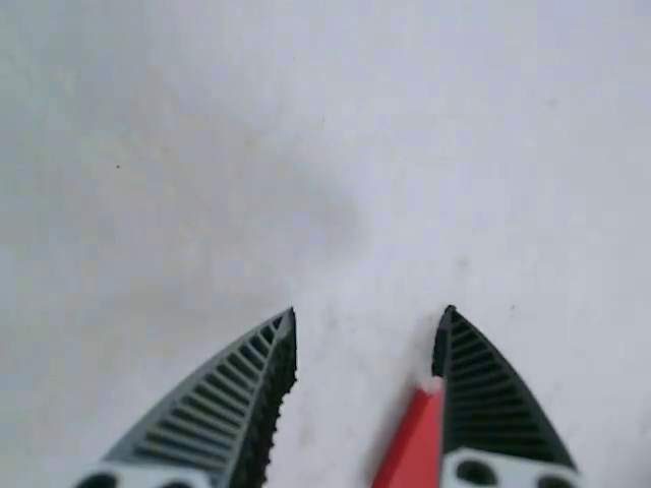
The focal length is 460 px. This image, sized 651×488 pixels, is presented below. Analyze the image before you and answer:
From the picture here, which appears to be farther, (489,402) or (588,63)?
(588,63)

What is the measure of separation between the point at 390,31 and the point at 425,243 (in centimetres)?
7.7

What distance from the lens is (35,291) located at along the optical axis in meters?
0.129

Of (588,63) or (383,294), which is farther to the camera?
(588,63)

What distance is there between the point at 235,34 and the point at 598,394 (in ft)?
0.632

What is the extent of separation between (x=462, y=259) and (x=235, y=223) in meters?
0.083

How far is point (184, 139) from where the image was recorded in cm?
14.3

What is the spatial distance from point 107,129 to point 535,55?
160 millimetres

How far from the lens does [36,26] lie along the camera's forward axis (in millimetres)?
132

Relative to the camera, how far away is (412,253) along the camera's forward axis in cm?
16.4

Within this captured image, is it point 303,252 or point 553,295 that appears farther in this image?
point 553,295

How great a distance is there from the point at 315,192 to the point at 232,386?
3.06 inches

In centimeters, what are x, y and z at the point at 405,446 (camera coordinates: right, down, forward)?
(2.6, 6.7, 15.2)

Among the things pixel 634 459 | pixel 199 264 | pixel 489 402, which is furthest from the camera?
pixel 634 459

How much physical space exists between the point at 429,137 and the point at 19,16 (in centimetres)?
13.4

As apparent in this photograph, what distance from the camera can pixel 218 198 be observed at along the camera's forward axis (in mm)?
145

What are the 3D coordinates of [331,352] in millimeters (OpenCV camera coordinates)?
(2, 36, 153)

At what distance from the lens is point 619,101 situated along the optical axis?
0.195m

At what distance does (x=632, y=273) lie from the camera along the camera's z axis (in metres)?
0.193

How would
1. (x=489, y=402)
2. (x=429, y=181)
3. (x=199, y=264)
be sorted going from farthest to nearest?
(x=429, y=181), (x=199, y=264), (x=489, y=402)

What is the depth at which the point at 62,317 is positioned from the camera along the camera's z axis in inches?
5.16

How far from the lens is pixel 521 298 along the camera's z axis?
176mm

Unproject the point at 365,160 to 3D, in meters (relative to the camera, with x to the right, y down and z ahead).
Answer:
(0.014, -0.029, 0.160)
